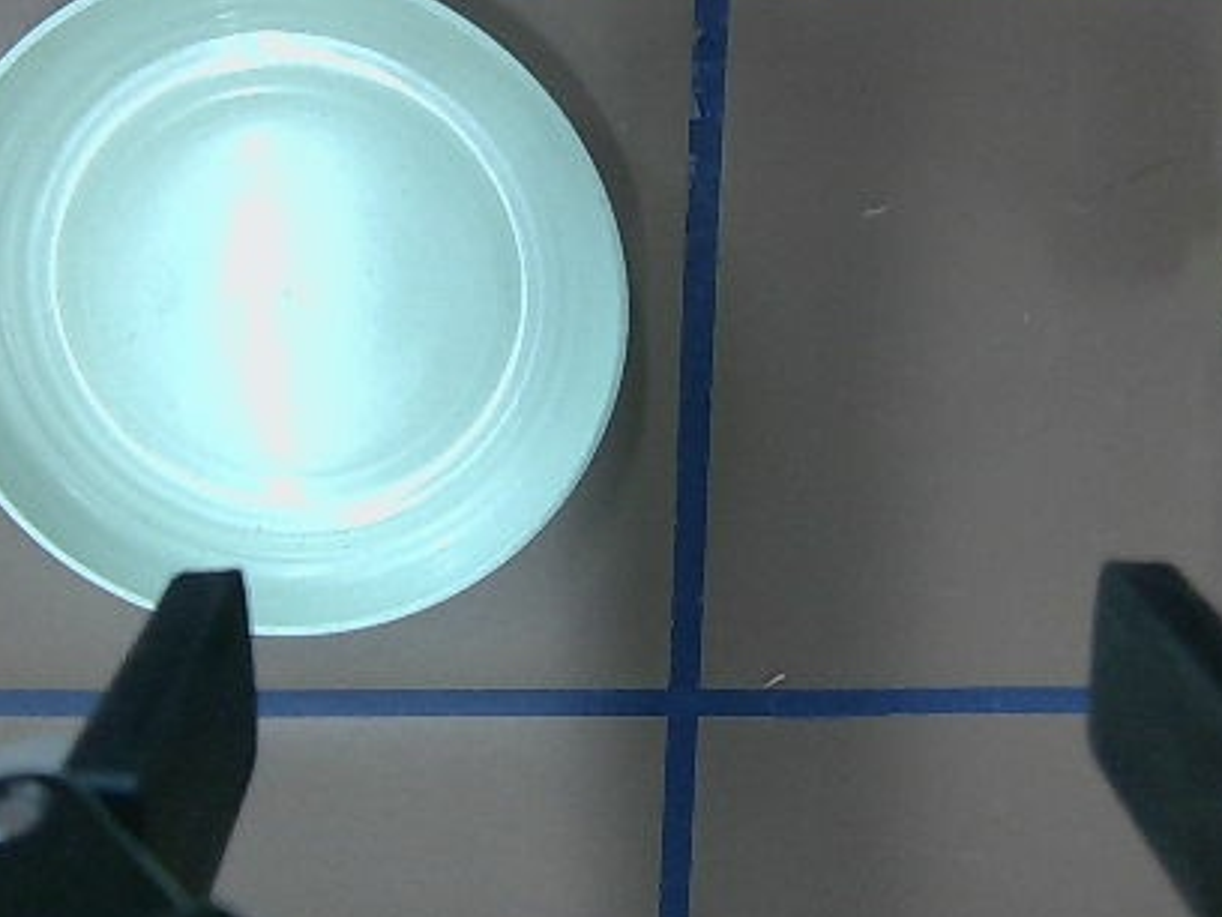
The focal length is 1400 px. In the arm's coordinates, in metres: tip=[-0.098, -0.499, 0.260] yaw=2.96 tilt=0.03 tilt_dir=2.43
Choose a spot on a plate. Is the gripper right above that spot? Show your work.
Plate: pixel (268, 262)
Where the gripper would land: (605, 205)
Gap right in the image ≈ -0.098 m
Gap up in the image ≈ -0.018 m
Image right, in the arm's axes = (cos(yaw), sin(yaw)) = (cos(2.96), sin(2.96)) = (-0.984, 0.181)
Image up, in the arm's axes = (-sin(yaw), cos(yaw)) = (-0.181, -0.984)
Move = gap right × image right + gap up × image up = -0.098 × (-0.984, 0.181) + (-0.018) × (-0.181, -0.984) = (0.100, 0.000) m
New position = tip + move = (-0.098, -0.499) + (0.100, 0.000) = (0.002, -0.499) m
Distance to move = √(0.100² + 0.000²) = 0.100 m
Lined up (within 0.02 m)? 0.100 ≥ 0.02, so no
